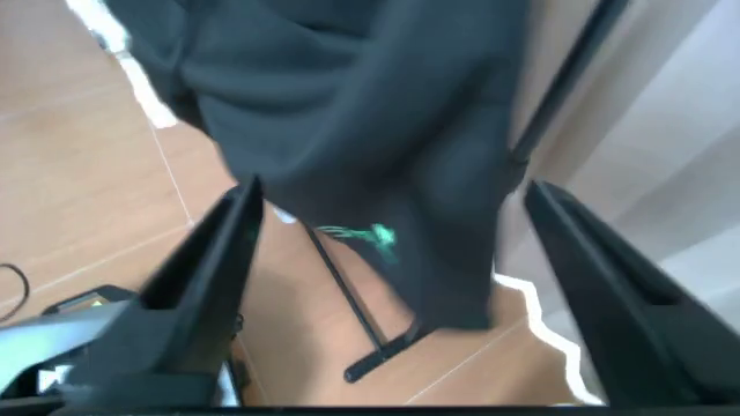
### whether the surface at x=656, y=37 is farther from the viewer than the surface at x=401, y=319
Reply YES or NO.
NO.

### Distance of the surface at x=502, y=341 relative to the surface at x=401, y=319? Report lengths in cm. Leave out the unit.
29.4

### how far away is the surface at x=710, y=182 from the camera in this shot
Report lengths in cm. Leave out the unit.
57.8

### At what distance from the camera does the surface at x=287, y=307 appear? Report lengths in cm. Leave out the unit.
109.6

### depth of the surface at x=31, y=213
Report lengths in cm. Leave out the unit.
119.3

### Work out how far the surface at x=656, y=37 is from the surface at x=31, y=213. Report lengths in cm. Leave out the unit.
169.9

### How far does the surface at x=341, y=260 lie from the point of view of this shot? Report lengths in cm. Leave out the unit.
118.5

